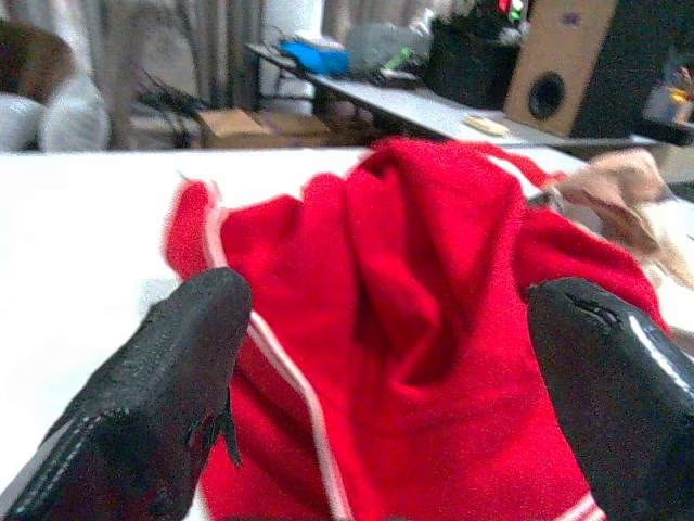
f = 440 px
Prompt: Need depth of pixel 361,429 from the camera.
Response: 212mm

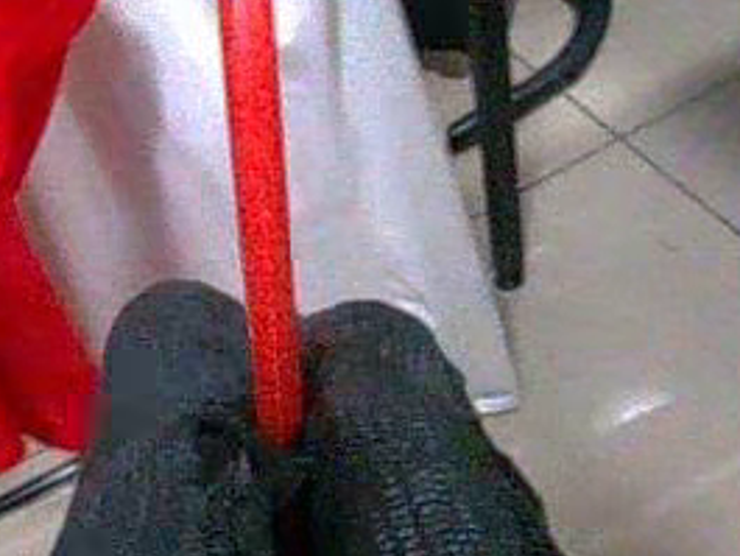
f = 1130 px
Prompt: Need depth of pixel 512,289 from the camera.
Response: 1028mm

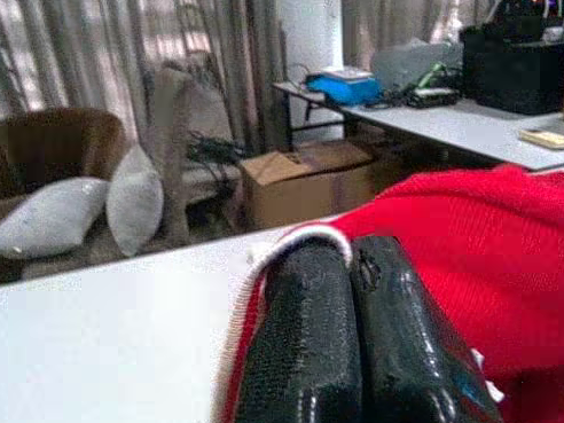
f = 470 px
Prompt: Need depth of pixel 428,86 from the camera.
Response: 1415mm

